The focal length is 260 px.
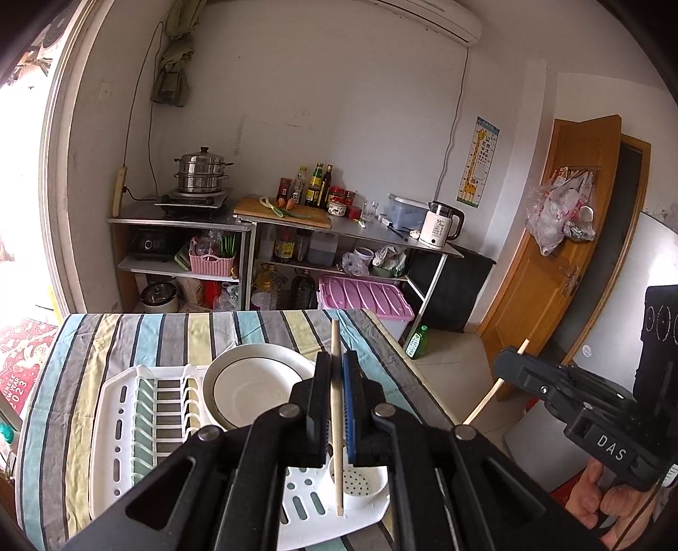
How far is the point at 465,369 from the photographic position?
1611 mm

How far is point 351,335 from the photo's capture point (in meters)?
0.55

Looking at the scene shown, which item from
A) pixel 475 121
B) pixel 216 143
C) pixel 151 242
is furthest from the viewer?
pixel 475 121

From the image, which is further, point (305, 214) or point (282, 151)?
point (282, 151)

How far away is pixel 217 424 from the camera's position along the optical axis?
235mm

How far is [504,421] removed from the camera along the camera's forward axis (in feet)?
3.96

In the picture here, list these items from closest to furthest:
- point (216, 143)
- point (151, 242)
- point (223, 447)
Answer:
point (223, 447), point (151, 242), point (216, 143)

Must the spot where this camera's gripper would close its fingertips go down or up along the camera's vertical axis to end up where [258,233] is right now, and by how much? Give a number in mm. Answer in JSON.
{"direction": "up", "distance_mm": 318}

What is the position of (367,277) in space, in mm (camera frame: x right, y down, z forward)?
(207, -86, 1640)

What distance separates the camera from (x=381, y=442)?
0.226 feet

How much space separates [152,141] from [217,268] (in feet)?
3.03

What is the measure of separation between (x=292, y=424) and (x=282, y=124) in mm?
1538

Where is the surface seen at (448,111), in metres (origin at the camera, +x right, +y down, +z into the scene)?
(0.753, -1.188, 1.297)

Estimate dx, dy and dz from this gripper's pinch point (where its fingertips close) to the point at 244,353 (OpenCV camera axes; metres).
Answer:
(-0.122, 0.049, 0.201)

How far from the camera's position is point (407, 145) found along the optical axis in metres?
1.40

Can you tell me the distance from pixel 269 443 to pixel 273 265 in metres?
1.53

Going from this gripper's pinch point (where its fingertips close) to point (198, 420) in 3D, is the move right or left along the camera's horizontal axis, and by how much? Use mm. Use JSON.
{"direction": "left", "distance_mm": 181}

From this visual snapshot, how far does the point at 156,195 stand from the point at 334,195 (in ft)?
3.52

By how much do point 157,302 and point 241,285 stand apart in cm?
51.0

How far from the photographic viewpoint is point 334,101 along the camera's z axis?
120.6 cm

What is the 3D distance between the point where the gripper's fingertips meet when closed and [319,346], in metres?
0.37

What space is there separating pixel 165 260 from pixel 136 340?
91.8 centimetres

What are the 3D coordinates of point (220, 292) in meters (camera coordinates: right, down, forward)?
(-0.639, 0.005, 1.359)

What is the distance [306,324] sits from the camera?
54.2 centimetres

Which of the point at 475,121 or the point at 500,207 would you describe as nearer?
the point at 475,121

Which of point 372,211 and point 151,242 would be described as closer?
point 151,242

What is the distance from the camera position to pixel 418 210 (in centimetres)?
139.4
